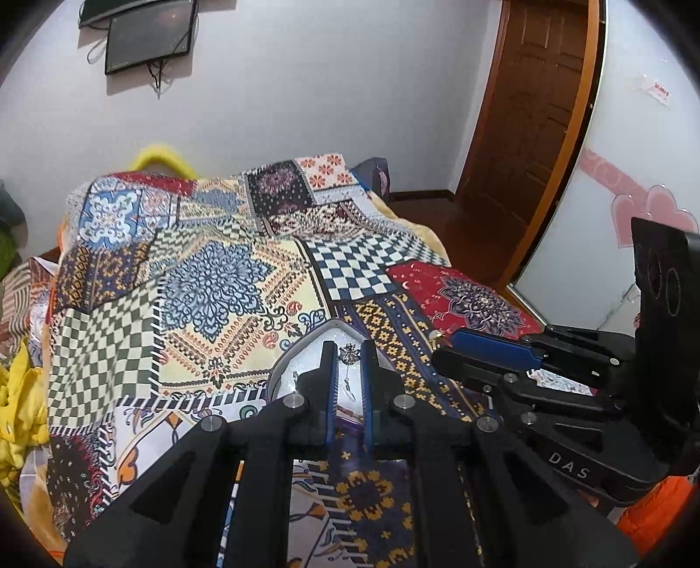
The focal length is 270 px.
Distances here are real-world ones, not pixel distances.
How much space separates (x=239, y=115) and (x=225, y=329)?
1.19m

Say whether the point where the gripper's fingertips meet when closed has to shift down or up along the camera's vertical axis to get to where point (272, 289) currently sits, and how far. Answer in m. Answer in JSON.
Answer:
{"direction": "up", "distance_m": 0.027}

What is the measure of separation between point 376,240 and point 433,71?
158.1 centimetres

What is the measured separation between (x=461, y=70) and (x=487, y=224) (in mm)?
1164

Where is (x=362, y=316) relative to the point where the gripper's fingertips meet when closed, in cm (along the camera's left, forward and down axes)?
(-1.2, 14.0, 0.1)

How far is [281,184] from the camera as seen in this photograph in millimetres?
607

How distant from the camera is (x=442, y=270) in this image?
368 mm

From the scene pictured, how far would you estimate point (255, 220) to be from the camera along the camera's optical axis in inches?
20.13

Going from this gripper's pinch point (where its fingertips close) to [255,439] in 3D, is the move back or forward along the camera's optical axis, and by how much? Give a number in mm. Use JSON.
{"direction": "back", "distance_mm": 70}

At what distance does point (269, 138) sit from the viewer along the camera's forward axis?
1155 mm

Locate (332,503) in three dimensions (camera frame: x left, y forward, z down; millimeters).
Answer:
(13, 140, 155)

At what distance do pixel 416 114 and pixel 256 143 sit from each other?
1001 millimetres

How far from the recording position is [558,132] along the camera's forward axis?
1.06 metres

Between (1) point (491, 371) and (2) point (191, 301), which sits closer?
(1) point (491, 371)

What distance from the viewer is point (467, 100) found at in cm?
149.4

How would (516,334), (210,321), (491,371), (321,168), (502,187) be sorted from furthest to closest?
(502,187), (321,168), (516,334), (210,321), (491,371)

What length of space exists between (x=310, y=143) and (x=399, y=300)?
1.27 meters

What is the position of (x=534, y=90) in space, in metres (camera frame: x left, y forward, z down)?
(-1.177, 1.075, -1.225)

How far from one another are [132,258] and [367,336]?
36.9 centimetres

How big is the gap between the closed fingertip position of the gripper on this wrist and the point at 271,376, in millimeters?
84

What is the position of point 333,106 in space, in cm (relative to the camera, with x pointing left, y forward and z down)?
(9.1, 118.2, -91.3)

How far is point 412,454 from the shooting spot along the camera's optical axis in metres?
0.06

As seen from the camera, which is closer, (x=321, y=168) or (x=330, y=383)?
(x=330, y=383)

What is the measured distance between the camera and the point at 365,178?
4.411 feet

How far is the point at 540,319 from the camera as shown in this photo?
1.01 meters

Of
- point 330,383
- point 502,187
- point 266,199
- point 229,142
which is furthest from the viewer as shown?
point 502,187

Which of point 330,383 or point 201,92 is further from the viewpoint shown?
point 201,92
